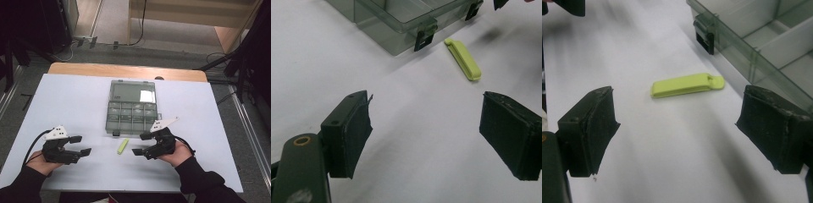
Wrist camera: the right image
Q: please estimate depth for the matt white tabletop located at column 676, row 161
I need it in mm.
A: 141 mm
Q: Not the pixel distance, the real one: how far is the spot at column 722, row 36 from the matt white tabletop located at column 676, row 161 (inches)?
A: 4.2 in
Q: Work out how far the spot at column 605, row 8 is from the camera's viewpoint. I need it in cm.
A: 28.0 cm
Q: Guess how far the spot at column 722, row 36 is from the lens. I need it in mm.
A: 152 mm
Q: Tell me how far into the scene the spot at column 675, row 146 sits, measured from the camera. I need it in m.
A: 0.147 m
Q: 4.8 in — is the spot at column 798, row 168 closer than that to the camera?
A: yes
